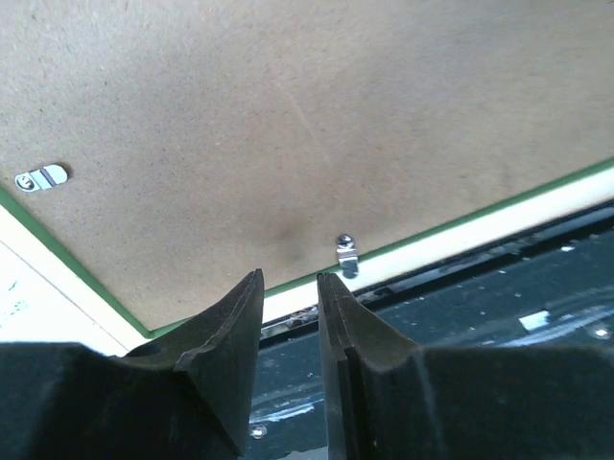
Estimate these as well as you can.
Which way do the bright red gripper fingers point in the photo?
They point up, but they're black, not red.
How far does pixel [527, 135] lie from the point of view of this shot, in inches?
Approximately 6 inches.
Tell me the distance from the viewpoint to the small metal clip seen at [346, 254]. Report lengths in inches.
Approximately 7 inches.
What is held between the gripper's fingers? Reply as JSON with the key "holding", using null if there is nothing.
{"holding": null}
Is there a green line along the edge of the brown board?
Yes, there is.
